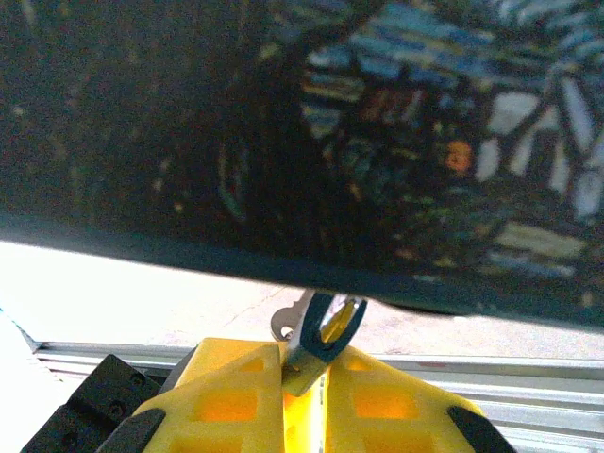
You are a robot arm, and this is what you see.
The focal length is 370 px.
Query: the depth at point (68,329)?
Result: 51.9cm.
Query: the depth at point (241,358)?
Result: 8.3cm.
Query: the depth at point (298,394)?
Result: 8.9cm.
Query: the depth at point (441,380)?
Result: 26.8cm.
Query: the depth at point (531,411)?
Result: 25.2cm.
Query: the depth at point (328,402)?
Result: 6.8cm.
